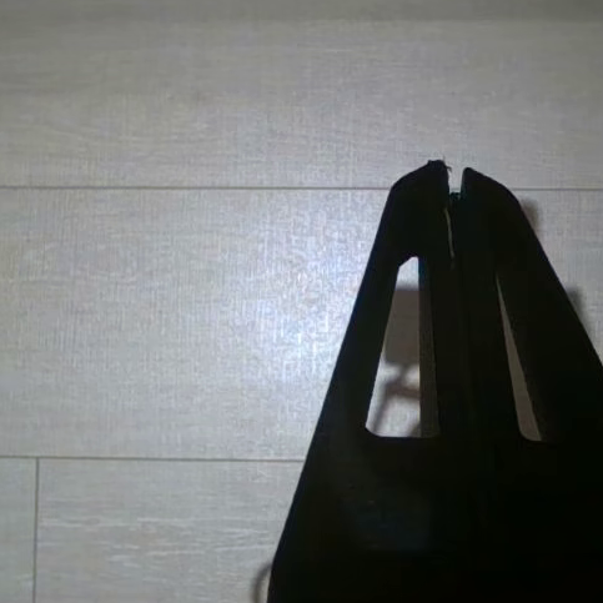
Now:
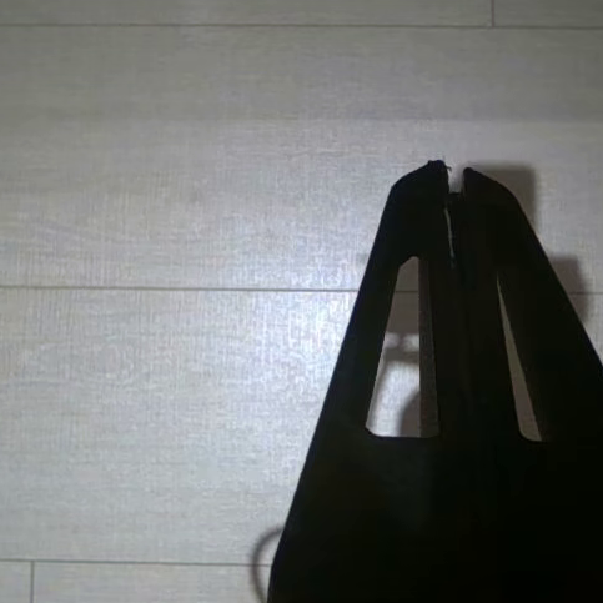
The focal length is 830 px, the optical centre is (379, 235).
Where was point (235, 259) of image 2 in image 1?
[238, 158]
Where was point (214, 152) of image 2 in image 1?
[216, 54]
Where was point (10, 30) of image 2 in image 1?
out of view
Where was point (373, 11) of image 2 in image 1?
out of view
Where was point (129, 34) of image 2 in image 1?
out of view
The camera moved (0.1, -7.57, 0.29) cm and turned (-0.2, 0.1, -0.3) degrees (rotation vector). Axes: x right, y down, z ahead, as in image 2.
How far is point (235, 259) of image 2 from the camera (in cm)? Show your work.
Same point in image 1: (238, 158)
Lens distortion: small
Corrected for the turn = (238, 158) rotated by (0.2, -0.1, 0.3) degrees = (237, 154)
Shift in y = 154 − 259 = -105 px
Pixels from centre = 154 − 235 = -81 px
Depth = (focal length × move down − pixels from centre × move ahead) / shift = (830 × (-7.57) − (-81) × 0.29) / (-105) = (-6283.1 − (-23.49)) / (-105) = -6259.61 / (-105) = 59.6 cm
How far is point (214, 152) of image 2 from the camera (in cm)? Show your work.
Same point in image 1: (216, 54)
Lens distortion: small
Corrected for the turn = (216, 54) rotated by (0.2, -0.1, 0.3) degrees = (215, 50)
Shift in y = 50 − 152 = -102 px
Pixels from centre = 50 − 235 = -185 px
Depth = (focal length × move down − pixels from centre × move ahead) / shift = (830 × (-7.57) − (-185) × 0.29) / (-102) = (-6283.1 − (-53.65)) / (-102) = -6229.45 / (-102) = 61.1 cm
